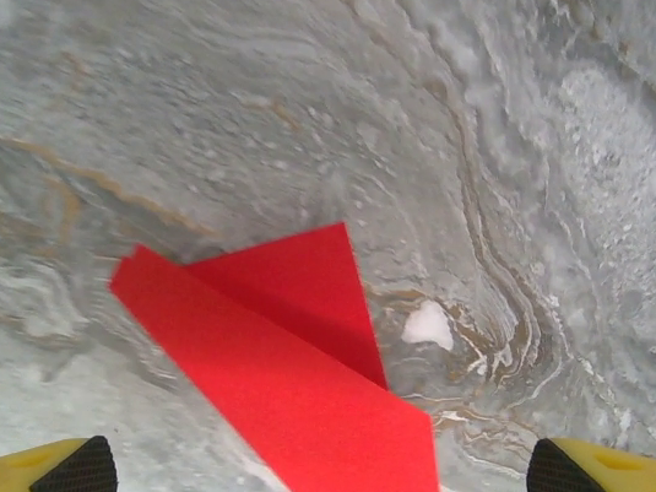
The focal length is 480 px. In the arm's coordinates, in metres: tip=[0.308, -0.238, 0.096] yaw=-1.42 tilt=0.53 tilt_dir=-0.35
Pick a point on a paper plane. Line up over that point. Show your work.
Paper plane: at (308, 406)
Going straight down, the gripper lands at: (262, 388)
Error right in the image: about 0.016 m
Error up in the image: about -0.007 m
Image right, in the arm's axes = (cos(yaw), sin(yaw)) = (cos(-1.42), sin(-1.42)) = (0.150, -0.989)
Image up, in the arm's axes = (-sin(yaw), cos(yaw)) = (0.989, 0.150)
Move = error right * image right + error up * image up = 0.016 * (0.150, -0.989) + (-0.007) * (0.989, 0.150) = (-0.005, -0.017) m
New position = tip + move = (0.308, -0.238) + (-0.005, -0.017) = (0.303, -0.255) m
Distance to move = sqrt((-0.005)^2 + (-0.017)^2) = 0.018 m
Already lined up (within 0.02 m)? 0.018 < 0.02, so yes
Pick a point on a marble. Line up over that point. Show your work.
Marble: at (428, 324)
Going straight down, the gripper lands at: (262, 388)
Error right in the image: about 0.065 m
Error up in the image: about 0.020 m
Image right, in the arm's axes = (cos(yaw), sin(yaw)) = (cos(-1.42), sin(-1.42)) = (0.150, -0.989)
Image up, in the arm's axes = (-sin(yaw), cos(yaw)) = (0.989, 0.150)
Move = error right * image right + error up * image up = 0.065 * (0.150, -0.989) + 0.020 * (0.989, 0.150) = (0.030, -0.061) m
New position = tip + move = (0.308, -0.238) + (0.030, -0.061) = (0.338, -0.299) m
Distance to move = sqrt(0.030^2 + (-0.061)^2) = 0.068 m
Already lined up (within 0.02 m)? 0.068 >= 0.02, so no
